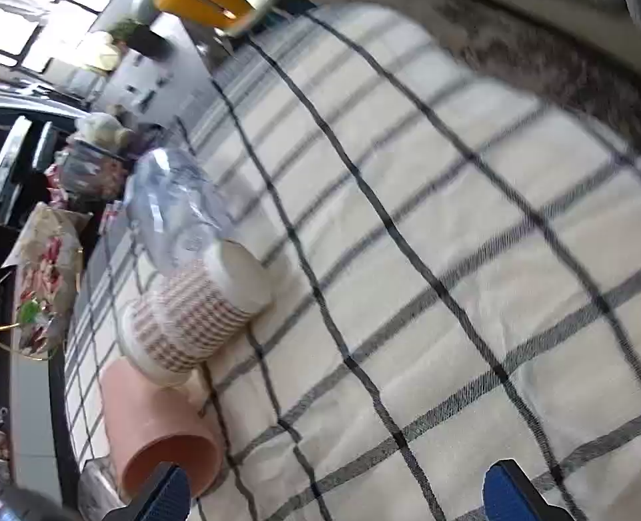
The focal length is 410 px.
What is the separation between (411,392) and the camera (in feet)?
0.612

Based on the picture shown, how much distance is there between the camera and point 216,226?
10.84 inches

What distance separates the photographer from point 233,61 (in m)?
0.426

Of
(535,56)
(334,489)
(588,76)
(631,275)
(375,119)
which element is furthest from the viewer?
(535,56)

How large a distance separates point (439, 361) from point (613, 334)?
0.083 m

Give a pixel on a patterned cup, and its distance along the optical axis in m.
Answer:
(191, 317), 0.237 m

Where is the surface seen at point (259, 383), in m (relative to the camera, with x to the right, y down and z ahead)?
(-0.039, 0.077, 0.250)

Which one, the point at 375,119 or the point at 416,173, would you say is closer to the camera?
the point at 416,173

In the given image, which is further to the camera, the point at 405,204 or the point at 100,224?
the point at 100,224

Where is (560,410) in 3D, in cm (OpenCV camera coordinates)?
(10.0, 5.8, 14.1)

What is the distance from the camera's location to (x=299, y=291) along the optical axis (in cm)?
25.4

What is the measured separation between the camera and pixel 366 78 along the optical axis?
28.2 cm

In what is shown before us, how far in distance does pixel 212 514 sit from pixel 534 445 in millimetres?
219

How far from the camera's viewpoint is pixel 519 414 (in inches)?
5.98

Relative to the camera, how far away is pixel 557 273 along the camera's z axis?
16.2 cm

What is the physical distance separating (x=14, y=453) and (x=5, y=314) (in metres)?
0.889

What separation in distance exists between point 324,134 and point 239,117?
0.123 m

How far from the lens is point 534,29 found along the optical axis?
0.768 meters
